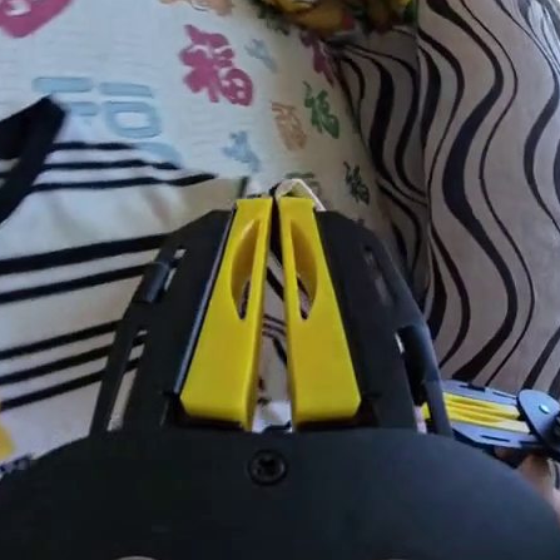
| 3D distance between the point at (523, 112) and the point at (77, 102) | 0.57 meters |
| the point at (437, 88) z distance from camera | 0.45 meters |
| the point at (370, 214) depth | 0.62 meters |
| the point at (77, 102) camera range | 0.24 meters |
